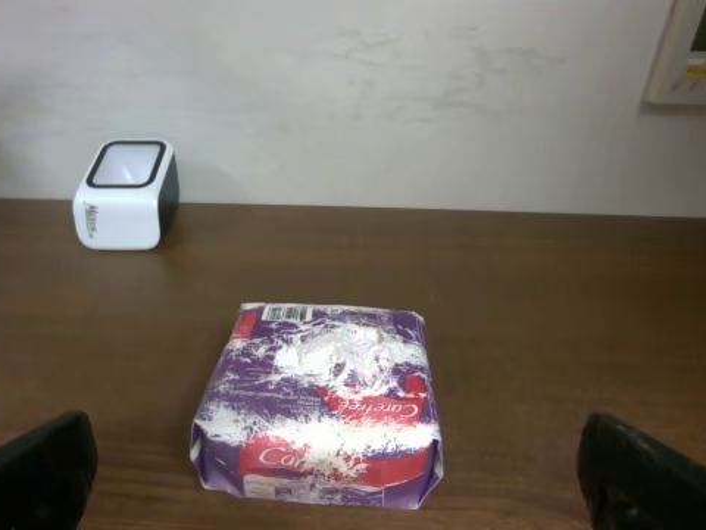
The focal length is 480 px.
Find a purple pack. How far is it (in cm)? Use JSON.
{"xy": [315, 433], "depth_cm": 24.0}
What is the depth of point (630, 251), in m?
0.537
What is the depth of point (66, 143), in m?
0.610
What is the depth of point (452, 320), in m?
0.418
